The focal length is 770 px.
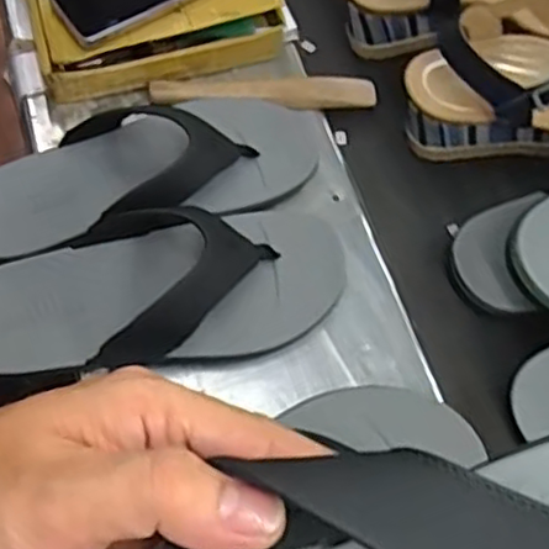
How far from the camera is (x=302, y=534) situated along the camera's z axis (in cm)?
21.5

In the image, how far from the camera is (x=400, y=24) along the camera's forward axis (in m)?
0.658

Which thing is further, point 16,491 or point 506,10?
point 506,10

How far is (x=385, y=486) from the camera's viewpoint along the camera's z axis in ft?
0.654

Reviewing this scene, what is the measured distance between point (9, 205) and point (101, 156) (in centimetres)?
8.0

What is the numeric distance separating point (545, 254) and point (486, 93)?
0.382ft

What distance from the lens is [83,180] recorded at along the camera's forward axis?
56.9 cm

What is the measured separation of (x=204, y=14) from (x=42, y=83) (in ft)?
0.494

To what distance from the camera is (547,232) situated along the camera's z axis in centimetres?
54.9

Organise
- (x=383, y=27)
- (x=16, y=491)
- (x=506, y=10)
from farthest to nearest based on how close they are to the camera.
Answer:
(x=383, y=27), (x=506, y=10), (x=16, y=491)

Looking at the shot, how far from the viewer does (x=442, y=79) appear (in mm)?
602

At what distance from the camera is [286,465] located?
20.6 centimetres

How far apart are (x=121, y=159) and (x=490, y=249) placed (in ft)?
0.933

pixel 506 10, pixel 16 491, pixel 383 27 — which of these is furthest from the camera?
pixel 383 27

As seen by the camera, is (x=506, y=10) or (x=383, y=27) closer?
(x=506, y=10)

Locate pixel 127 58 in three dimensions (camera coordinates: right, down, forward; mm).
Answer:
(-119, -177, 605)

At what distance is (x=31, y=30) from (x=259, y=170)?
0.252 meters

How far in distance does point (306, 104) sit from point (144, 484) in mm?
495

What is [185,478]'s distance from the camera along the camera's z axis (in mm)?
198

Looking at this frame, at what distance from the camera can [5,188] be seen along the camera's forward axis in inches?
22.05

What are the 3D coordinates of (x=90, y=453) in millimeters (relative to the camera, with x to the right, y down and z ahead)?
(-49, 47, 205)

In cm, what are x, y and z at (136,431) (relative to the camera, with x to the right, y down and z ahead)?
(-3.8, 4.2, 21.5)
